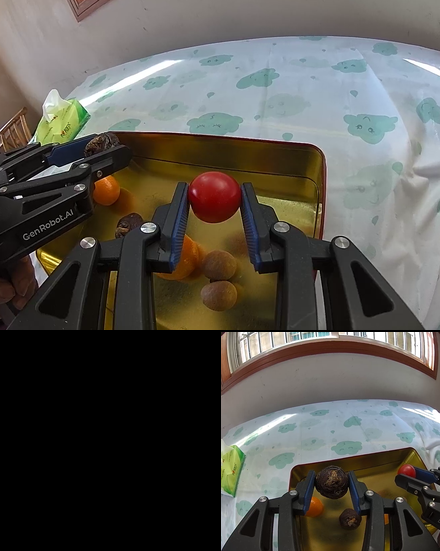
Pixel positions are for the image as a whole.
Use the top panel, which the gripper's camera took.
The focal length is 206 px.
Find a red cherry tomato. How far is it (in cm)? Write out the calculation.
Pixel: (214, 201)
Edge pixels: (188, 197), (241, 197)
Size in pixels = 241 − 188 = 53 px
Actual size ≈ 2.9 cm
Depth = focal length × actual size / size in pixels = 206 × 2.9 / 53 = 11.3 cm
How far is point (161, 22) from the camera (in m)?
0.556
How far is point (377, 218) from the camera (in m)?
0.113
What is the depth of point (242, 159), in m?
0.175
